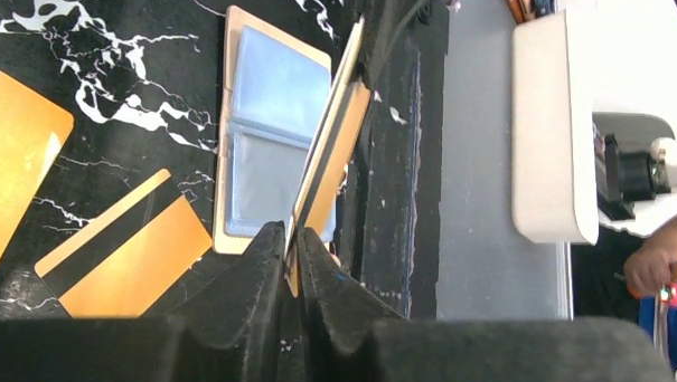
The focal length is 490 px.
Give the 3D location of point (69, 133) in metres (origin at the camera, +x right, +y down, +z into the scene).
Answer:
(-0.130, -0.028, 0.223)

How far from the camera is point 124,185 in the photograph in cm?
24.3

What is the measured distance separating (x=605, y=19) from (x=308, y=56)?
2520 millimetres

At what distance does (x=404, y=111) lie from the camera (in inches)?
19.02

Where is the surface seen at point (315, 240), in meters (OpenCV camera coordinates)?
(-0.006, 0.013, 0.126)

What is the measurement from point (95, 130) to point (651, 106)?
2461mm

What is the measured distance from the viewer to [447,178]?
1.731 feet

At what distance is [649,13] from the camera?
230.0 centimetres

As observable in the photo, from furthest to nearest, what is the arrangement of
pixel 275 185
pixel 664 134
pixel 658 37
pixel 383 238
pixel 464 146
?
pixel 658 37 → pixel 664 134 → pixel 464 146 → pixel 383 238 → pixel 275 185

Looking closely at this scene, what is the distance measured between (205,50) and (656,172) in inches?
40.20

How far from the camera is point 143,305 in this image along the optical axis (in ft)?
0.80

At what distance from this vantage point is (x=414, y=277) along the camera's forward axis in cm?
45.4

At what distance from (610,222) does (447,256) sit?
78.6cm

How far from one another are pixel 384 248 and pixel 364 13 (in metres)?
0.29

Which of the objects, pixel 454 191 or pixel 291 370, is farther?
pixel 454 191

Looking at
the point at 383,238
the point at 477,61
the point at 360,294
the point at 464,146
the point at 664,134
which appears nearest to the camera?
the point at 360,294

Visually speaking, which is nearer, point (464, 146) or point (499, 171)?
point (464, 146)

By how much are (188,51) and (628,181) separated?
101.2 cm

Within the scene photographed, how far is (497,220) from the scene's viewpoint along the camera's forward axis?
0.63 m

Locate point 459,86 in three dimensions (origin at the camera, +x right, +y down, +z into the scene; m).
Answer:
(0.142, -0.124, 0.584)

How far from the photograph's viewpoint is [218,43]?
303mm

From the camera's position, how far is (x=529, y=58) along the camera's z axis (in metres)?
0.72

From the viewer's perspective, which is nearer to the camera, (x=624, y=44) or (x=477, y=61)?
(x=477, y=61)
